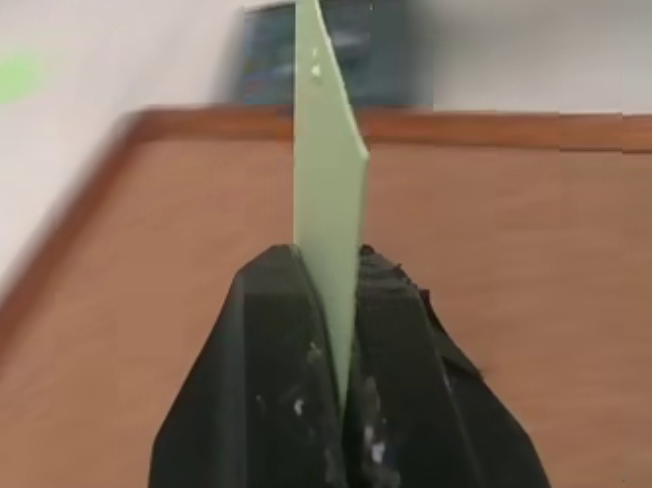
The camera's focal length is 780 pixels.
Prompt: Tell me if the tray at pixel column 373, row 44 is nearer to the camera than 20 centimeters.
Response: No.

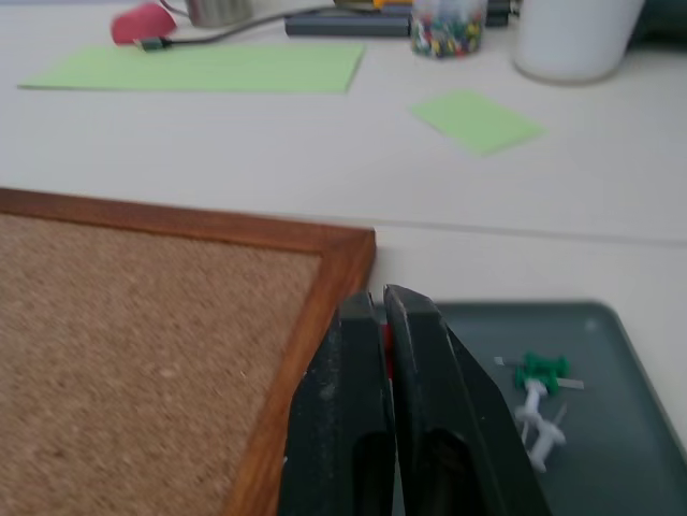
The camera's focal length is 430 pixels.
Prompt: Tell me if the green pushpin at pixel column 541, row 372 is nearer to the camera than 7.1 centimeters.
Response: No.

